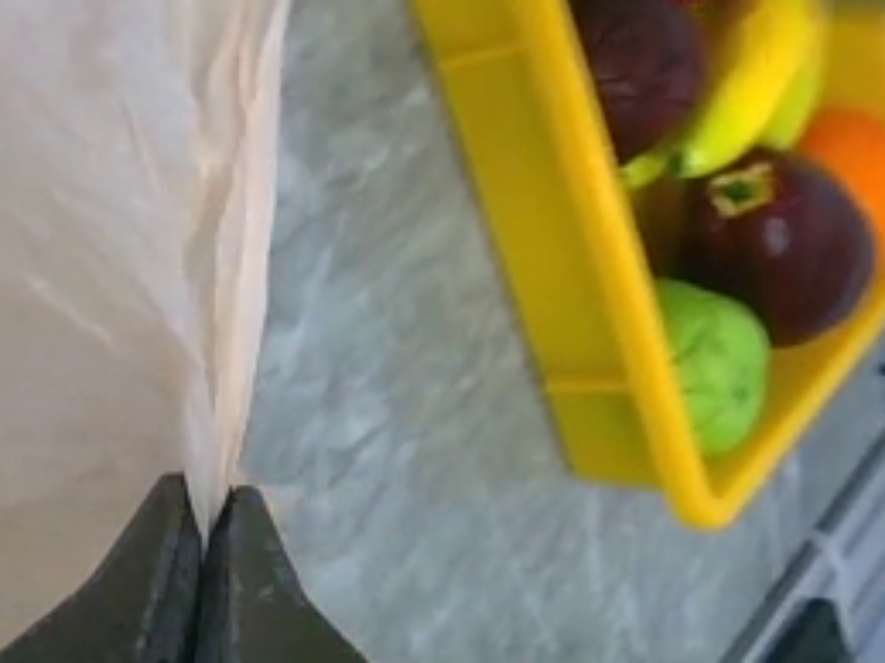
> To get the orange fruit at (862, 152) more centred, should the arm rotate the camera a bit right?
yes
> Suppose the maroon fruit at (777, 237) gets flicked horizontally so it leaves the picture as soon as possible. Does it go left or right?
right
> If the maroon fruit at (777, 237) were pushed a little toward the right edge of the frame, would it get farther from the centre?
yes
